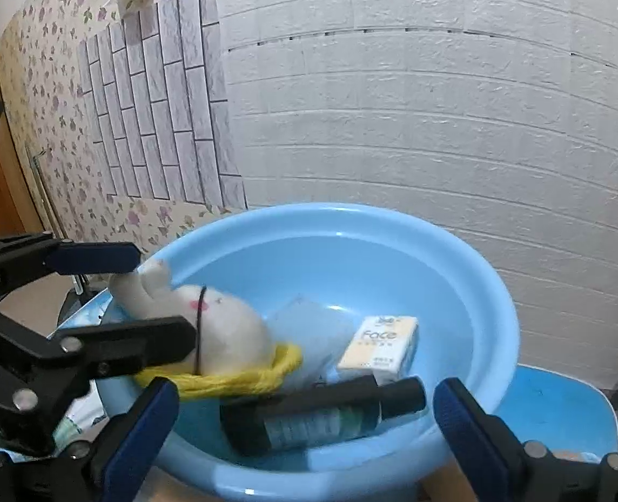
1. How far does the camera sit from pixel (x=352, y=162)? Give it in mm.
646 millimetres.
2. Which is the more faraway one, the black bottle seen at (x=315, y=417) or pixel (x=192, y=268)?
Pixel (x=192, y=268).
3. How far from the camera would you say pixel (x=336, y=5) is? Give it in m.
0.486 metres.
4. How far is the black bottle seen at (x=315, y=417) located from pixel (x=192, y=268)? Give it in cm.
15.7 centimetres.
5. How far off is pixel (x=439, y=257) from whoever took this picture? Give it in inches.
9.3 inches.
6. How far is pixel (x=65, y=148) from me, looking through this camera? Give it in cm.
104.3 centimetres.
